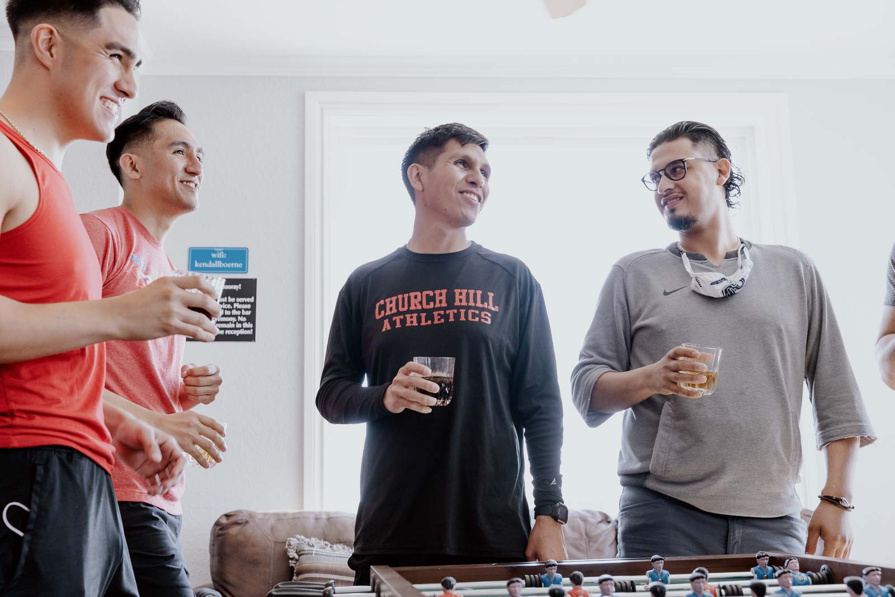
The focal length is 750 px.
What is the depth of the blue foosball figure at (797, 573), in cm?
128.0
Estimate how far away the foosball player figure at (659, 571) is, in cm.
129.0
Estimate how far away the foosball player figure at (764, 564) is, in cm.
133.5
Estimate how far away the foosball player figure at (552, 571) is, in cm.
128.3
